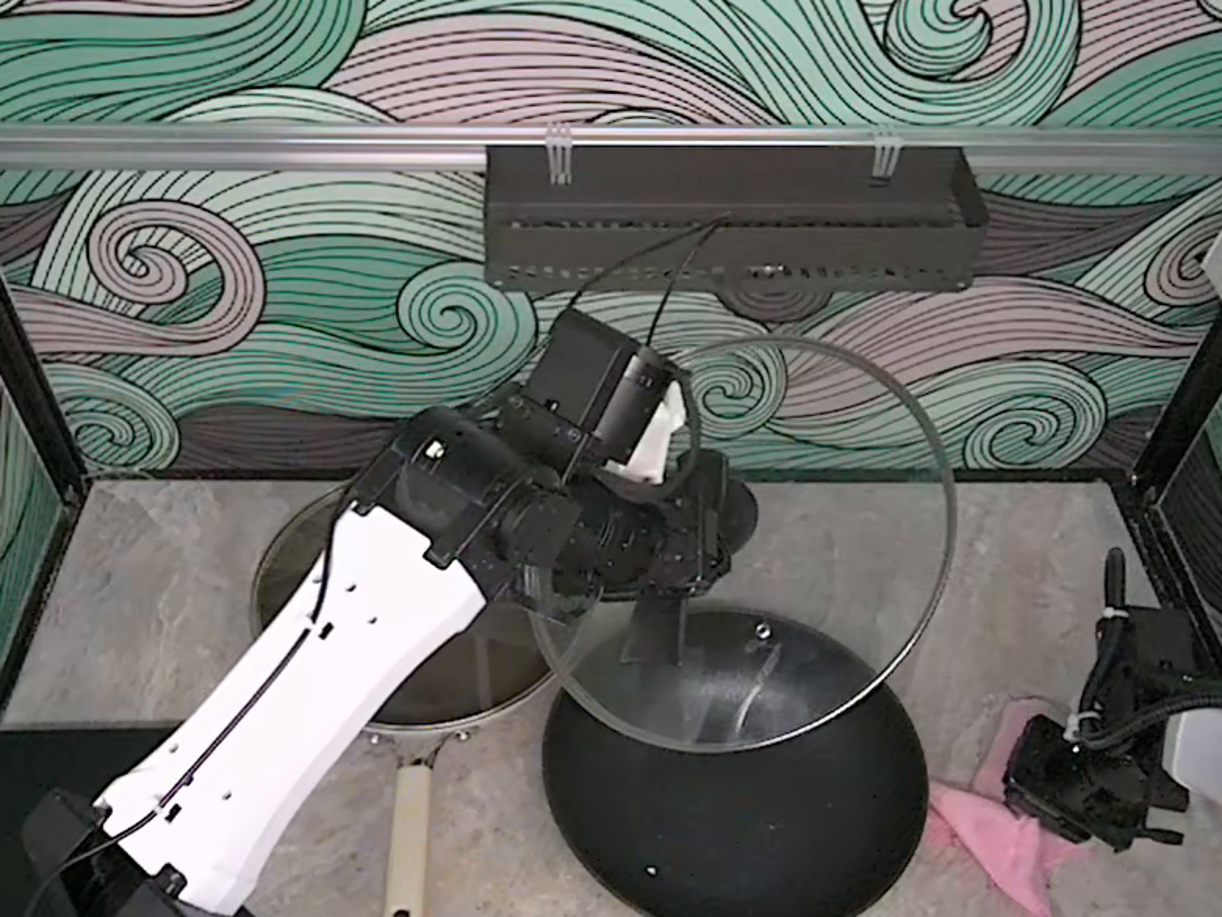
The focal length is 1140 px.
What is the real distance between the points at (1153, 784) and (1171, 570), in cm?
54.5
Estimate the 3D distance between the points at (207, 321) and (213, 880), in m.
0.802
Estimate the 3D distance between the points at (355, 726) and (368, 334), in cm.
71.6
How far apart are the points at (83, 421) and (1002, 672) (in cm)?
97.7
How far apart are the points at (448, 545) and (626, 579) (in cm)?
17.0
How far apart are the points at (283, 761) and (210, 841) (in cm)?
4.3
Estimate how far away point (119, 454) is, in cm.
125.7
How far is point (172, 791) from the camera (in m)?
0.465
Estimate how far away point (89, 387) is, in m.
1.193
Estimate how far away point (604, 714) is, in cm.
77.5
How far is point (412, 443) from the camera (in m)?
0.516
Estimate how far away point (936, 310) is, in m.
1.128
